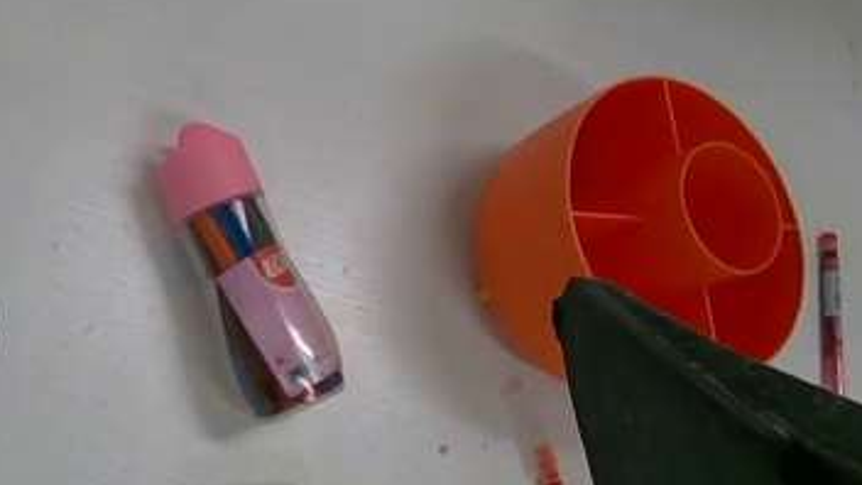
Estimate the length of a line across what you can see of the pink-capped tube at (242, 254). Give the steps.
True size ≈ 13.1 cm
Edge pixels: (188, 124), (305, 404)
Size in the image = √((305 - 188)² + (404 - 124)²) = 303 px
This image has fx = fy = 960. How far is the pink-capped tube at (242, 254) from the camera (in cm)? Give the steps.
Depth = focal length · true size / size in the image = 960 · 13.1 / 303 = 41.5 cm
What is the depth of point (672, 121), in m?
0.46
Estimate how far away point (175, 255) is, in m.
0.43
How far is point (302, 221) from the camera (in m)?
0.47
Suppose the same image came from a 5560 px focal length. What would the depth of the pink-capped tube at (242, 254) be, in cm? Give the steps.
Depth = focal length · true size / size in the image = 5560 · 13.1 / 303 = 240.4 cm
